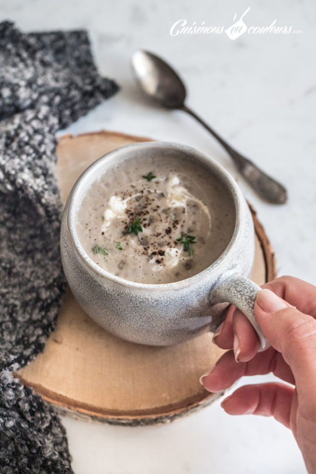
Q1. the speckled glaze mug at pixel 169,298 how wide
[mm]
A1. 111 millimeters

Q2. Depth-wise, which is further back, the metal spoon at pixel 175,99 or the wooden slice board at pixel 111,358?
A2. the metal spoon

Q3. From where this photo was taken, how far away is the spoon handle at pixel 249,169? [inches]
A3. 23.0 inches

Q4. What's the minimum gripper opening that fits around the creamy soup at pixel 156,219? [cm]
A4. 9.3 centimeters

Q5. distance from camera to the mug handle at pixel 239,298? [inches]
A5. 15.9 inches

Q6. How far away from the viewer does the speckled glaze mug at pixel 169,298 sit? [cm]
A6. 41.0 centimeters

